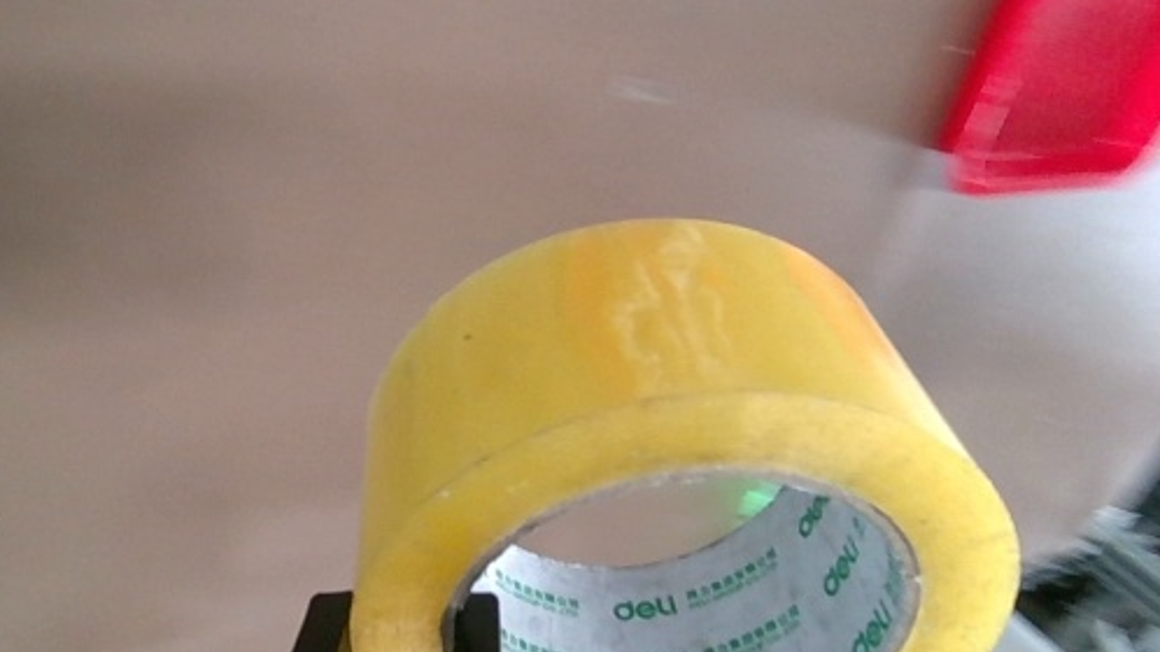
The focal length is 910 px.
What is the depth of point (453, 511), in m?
0.130
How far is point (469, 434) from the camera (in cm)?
13.2
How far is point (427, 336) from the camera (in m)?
0.161
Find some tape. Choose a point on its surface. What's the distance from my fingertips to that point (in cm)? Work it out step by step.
Where the fingertips would meet: at (404, 644), depth ≈ 16.4 cm
Tape: at (690, 362), depth ≈ 12.6 cm
Forward = object depth − fingertip depth = 12.6 − 16.4 = -3.8 cm
Right of the fingertips ≈ 4.2 cm
Down from the fingertips ≈ -5.4 cm
Straight-line distance = √(forward² + right² + down²) = √((-3.8)² + 4.2² + (-5.4)²) = 7.8 cm
